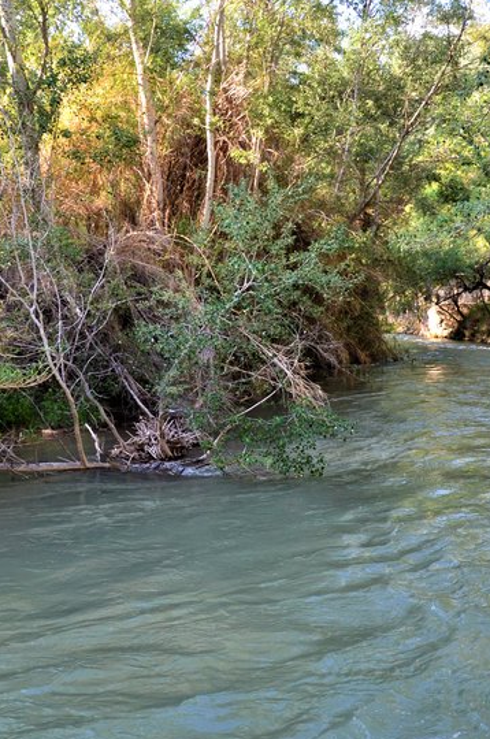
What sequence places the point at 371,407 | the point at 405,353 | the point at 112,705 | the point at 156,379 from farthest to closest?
1. the point at 405,353
2. the point at 371,407
3. the point at 156,379
4. the point at 112,705

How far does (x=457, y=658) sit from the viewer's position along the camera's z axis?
4.49m

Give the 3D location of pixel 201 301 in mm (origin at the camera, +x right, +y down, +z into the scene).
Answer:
(-608, -954, 10697)

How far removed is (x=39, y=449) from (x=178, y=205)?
6019mm

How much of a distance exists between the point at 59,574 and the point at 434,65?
47.6 ft

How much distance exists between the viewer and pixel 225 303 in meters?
9.42

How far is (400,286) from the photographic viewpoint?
72.9 ft

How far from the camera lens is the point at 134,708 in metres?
4.05

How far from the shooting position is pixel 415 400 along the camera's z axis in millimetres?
15729

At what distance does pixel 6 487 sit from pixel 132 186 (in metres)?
7.03

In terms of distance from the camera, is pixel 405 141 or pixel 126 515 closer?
pixel 126 515

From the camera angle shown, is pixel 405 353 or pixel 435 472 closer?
pixel 435 472

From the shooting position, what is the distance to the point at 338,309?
19.7 meters

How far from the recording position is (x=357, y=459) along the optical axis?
33.8ft

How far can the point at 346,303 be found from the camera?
20.0 meters

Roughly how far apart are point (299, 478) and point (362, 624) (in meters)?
4.21

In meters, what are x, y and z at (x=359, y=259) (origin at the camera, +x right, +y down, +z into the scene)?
(2.76, -2.64, 18.04)

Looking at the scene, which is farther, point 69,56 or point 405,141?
point 405,141

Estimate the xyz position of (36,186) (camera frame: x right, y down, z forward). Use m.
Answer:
(-2.85, -2.49, 10.52)

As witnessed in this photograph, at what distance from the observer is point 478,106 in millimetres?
9842

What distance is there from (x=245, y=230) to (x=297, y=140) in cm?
669

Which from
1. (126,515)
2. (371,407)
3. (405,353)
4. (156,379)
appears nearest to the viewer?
(126,515)

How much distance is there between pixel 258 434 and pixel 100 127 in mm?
6882
